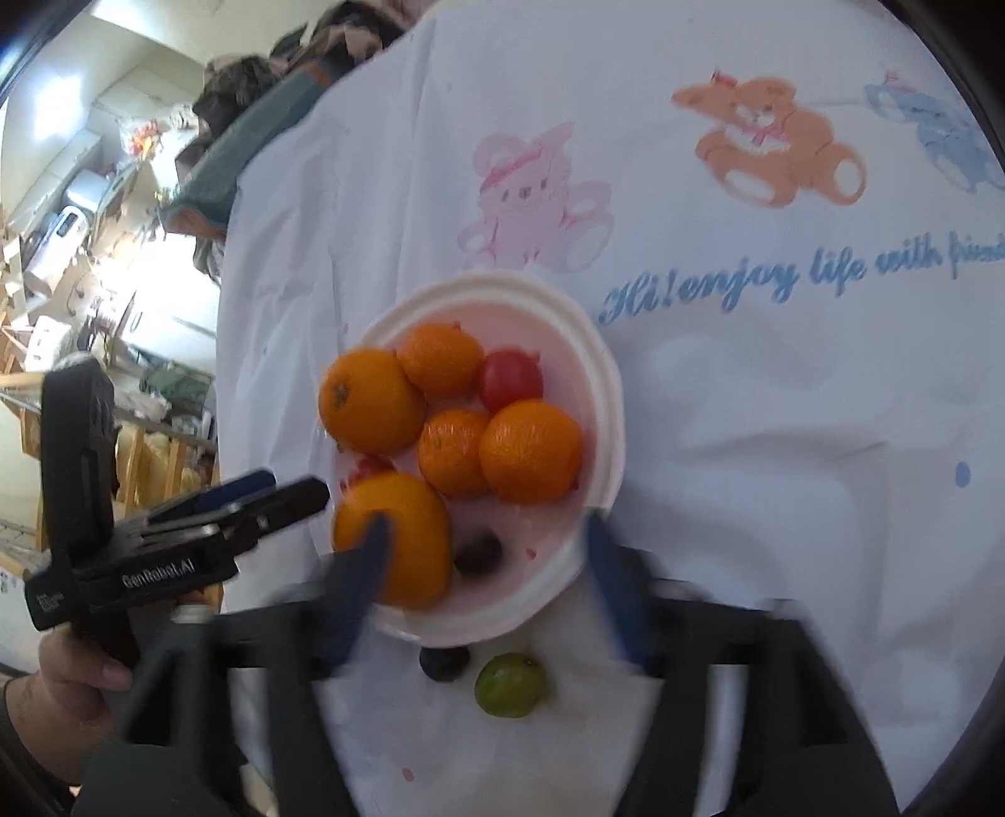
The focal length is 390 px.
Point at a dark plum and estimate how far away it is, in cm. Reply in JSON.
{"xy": [479, 553], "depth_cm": 17.3}
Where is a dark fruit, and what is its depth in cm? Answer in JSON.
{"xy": [445, 665], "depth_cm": 16.1}
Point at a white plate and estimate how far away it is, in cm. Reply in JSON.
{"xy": [603, 403], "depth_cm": 15.1}
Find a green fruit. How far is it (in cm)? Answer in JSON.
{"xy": [510, 684], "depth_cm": 13.4}
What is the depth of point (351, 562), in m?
0.09
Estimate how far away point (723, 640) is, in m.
0.06
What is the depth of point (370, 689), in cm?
18.4
